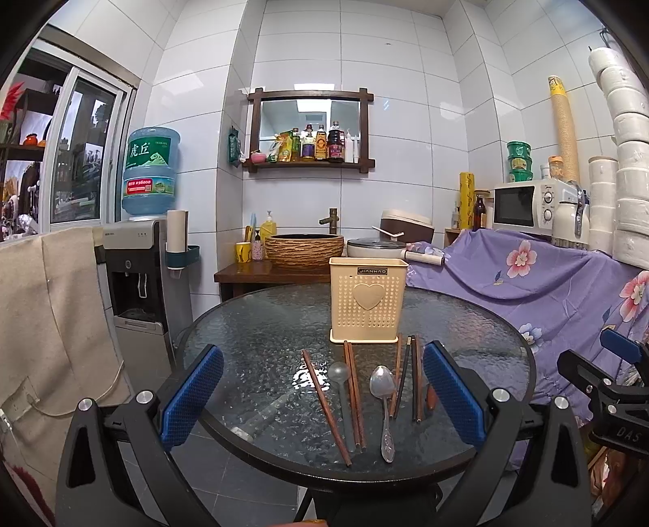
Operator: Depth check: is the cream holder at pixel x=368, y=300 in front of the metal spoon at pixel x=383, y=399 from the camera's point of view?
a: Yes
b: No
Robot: b: No
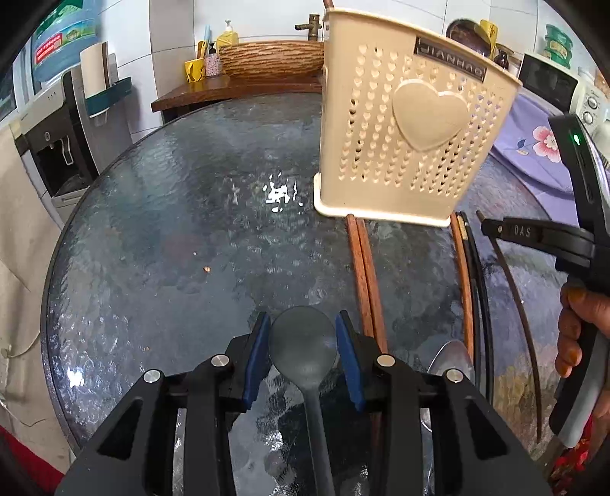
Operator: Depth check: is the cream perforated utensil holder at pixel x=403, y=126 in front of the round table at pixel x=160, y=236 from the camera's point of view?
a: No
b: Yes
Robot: b: Yes
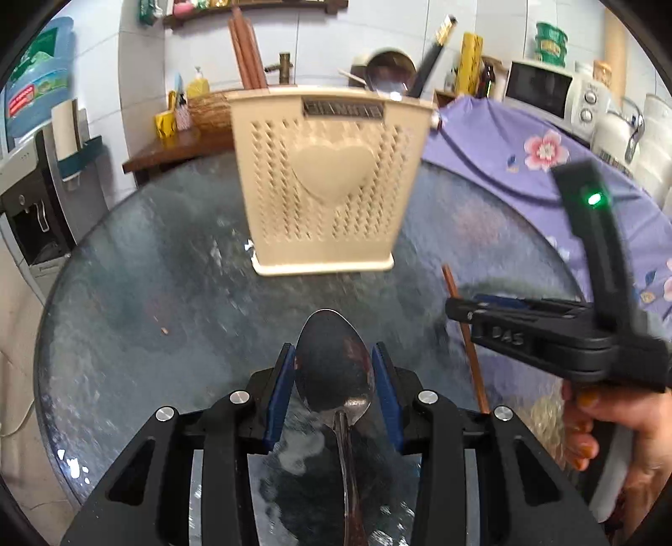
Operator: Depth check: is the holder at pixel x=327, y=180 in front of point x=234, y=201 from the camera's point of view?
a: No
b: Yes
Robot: b: Yes
